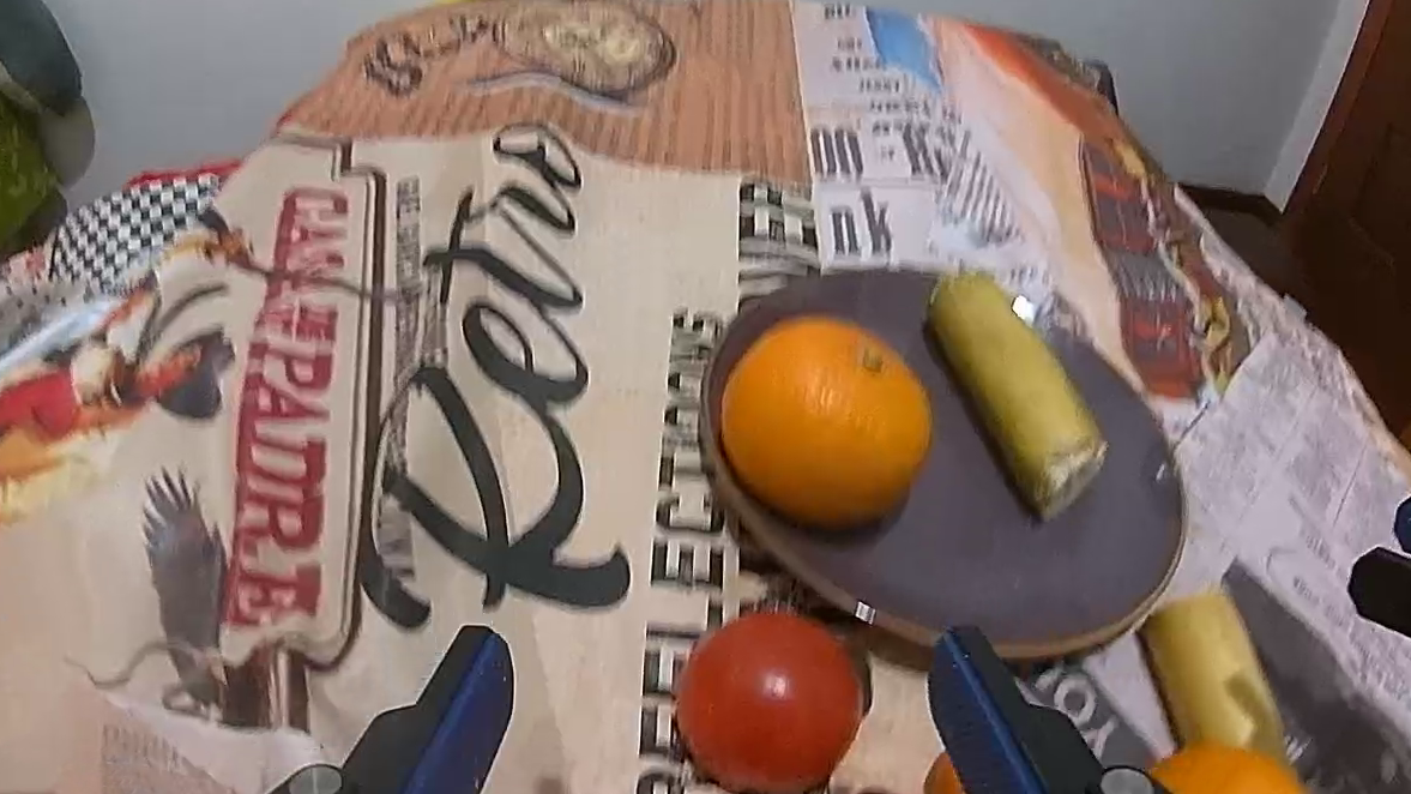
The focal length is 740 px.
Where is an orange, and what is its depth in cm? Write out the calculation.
Position in the image: (826, 417)
Opposite edges: (736, 365), (913, 480)
Size in pixels = sqrt((913 - 736)^2 + (480 - 365)^2) = 211 px
Physical size ≈ 6.5 cm
Distance from the camera = focal length * physical size / size in pixels = 740 * 6.5 / 211 = 22.8 cm
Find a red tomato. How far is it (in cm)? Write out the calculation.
Position in the image: (766, 693)
Opposite edges: (676, 704), (860, 704)
Size in pixels = 860 - 676 = 184 px
Physical size ≈ 4.7 cm
Distance from the camera = focal length * physical size / size in pixels = 740 * 4.7 / 184 = 18.9 cm
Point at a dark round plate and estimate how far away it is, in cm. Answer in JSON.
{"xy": [959, 559], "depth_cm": 24.1}
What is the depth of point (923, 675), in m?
0.22
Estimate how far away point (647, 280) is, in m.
0.34
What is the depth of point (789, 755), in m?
0.17
